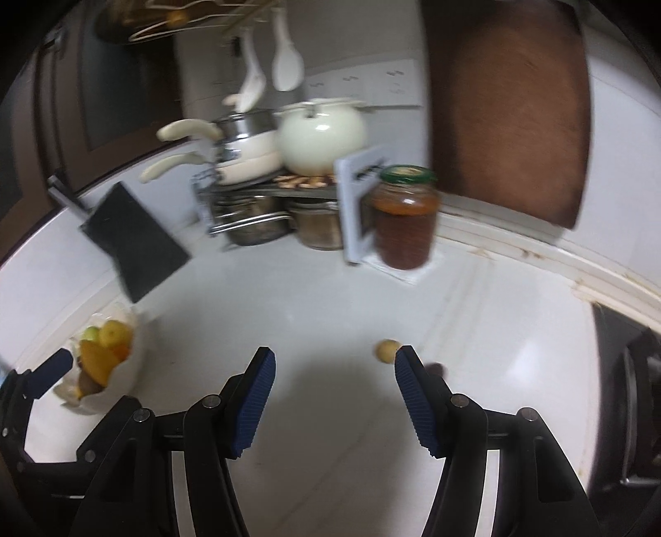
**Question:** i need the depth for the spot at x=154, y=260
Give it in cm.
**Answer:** Roughly 42.4 cm

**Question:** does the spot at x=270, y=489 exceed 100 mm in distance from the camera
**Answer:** Yes

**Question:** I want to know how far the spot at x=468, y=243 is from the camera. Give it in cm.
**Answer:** Roughly 42.2 cm

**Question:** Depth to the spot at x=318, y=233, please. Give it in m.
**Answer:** Roughly 0.437 m

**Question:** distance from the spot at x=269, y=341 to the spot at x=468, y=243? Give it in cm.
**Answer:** Roughly 37.9 cm

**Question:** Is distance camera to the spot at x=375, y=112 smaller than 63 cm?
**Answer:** Yes

